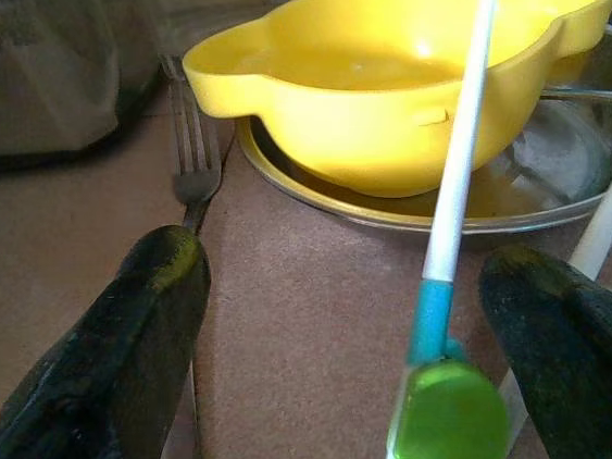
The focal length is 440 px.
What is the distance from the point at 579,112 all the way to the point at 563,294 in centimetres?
13.4

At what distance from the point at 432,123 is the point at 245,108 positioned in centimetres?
6.2

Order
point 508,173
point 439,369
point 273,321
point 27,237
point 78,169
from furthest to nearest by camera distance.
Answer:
point 78,169 → point 27,237 → point 508,173 → point 273,321 → point 439,369

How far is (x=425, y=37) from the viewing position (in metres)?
0.198

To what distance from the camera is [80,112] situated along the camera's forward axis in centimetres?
20.9

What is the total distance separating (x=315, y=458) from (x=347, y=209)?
7.3 centimetres

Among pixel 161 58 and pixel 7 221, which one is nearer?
pixel 7 221

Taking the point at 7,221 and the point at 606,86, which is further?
the point at 7,221

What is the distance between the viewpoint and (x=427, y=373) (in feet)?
0.277

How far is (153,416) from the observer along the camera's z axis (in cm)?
6.8

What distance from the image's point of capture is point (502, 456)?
8.0cm

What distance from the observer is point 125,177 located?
8.76 inches

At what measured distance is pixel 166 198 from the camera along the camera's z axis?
0.205 meters

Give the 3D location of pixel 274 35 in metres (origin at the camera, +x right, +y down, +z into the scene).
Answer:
(-0.013, -0.082, 0.189)

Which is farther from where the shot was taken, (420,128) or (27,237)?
(27,237)

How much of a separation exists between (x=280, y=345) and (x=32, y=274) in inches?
4.57

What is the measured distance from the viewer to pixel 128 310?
0.069 metres

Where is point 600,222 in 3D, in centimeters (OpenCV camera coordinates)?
(7.4, -0.2, 10.9)

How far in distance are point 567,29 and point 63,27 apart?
0.197 m

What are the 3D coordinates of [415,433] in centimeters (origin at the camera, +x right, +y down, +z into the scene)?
(2.0, 3.8, 8.1)

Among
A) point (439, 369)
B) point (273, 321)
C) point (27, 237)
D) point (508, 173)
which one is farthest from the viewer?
point (27, 237)

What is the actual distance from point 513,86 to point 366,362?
0.298 feet

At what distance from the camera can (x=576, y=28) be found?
0.466 ft
